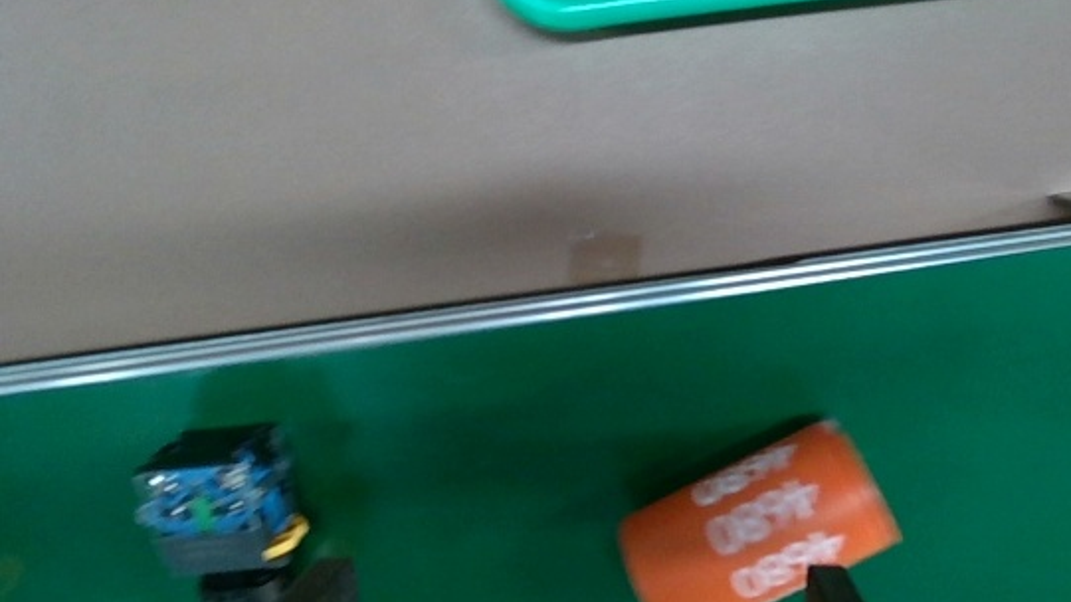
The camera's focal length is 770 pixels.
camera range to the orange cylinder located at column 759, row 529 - 23.2 cm
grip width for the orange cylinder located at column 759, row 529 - 4.3 cm
